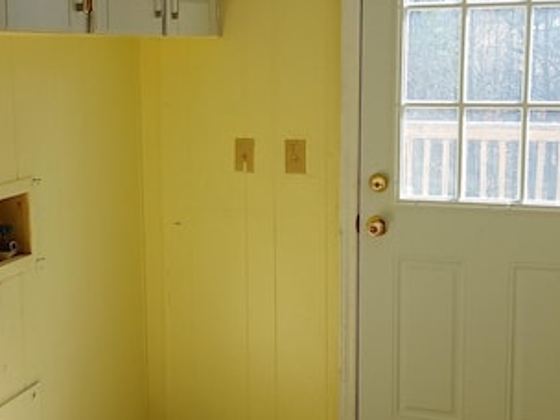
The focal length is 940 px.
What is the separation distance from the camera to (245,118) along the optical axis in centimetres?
320

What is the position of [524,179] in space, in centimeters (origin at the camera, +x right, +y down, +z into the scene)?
(76, -10, 300)

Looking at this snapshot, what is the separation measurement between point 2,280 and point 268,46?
120 centimetres

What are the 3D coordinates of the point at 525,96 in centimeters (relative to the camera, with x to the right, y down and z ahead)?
(76, -35, 294)

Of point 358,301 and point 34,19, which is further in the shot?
point 358,301

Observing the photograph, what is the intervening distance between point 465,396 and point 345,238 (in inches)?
25.7

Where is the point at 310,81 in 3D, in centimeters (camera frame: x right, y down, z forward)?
(10, -43, 312)

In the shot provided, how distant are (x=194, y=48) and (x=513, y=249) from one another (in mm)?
1243

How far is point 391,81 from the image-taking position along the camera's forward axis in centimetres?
304

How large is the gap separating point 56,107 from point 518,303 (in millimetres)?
1580

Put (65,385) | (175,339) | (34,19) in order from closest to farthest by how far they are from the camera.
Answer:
1. (34,19)
2. (65,385)
3. (175,339)

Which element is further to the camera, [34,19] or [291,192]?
[291,192]

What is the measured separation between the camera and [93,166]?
2.98 m

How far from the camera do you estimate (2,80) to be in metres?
2.44

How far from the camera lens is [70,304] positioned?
291cm

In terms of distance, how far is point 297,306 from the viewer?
129 inches

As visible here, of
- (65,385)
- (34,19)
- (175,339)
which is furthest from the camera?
(175,339)

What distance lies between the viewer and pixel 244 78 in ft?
10.4

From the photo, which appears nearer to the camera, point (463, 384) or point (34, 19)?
point (34, 19)

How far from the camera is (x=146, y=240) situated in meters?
3.38

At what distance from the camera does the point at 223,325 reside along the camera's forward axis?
3.36 meters

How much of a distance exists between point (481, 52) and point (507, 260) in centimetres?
67

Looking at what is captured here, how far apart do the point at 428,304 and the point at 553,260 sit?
16.6 inches
